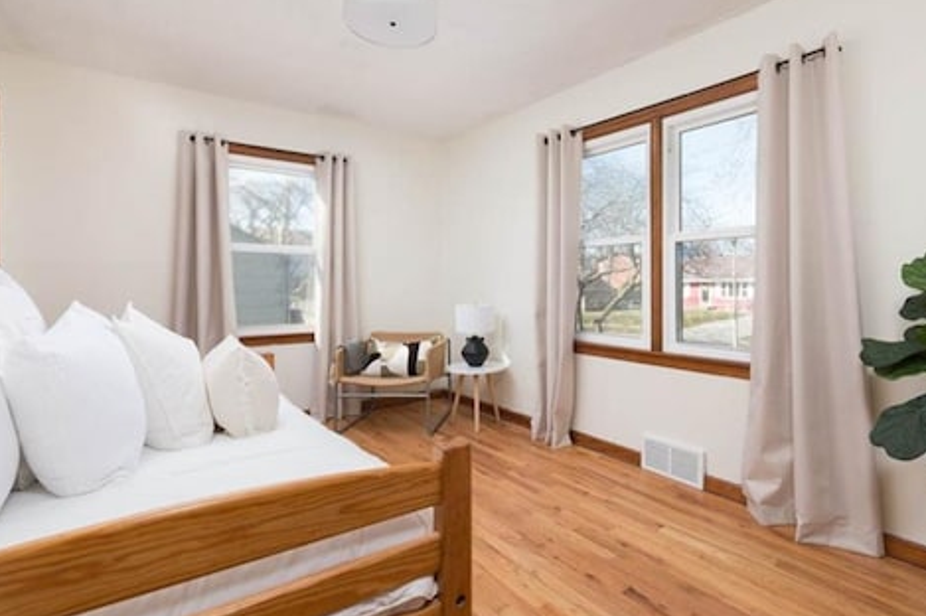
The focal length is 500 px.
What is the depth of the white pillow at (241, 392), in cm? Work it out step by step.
Opposite edges: (234, 336), (234, 437)
Real span ≈ 35.7 cm
Span in pixels = 437 - 336 = 101 px
Depth = focal length * real span / span in pixels = 500 * 35.7 / 101 = 176.7 cm
